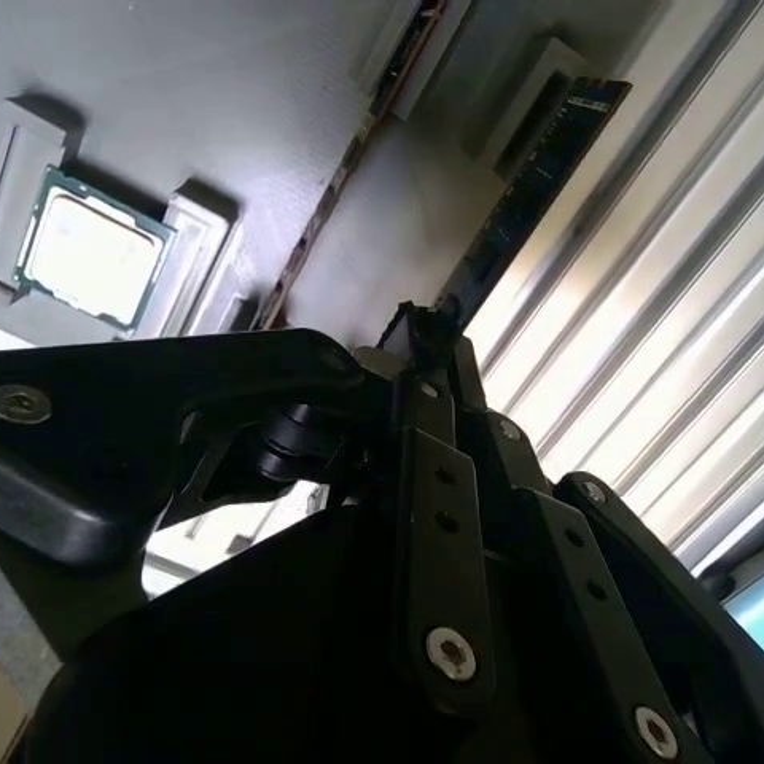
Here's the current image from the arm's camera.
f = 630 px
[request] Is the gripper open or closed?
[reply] The gripper is closed on a thin, dark circuit board.
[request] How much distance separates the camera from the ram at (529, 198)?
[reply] 14 cm
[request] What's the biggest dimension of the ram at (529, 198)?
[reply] 6 cm
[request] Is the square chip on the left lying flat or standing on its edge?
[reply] The square chip is lying flat with its shiny metal side facing the camera.
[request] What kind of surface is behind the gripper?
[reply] There is a smooth grey surface behind it, with ridged metal along one side.
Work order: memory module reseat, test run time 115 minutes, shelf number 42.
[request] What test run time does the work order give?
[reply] The work order gives a test run time of 115 minutes.
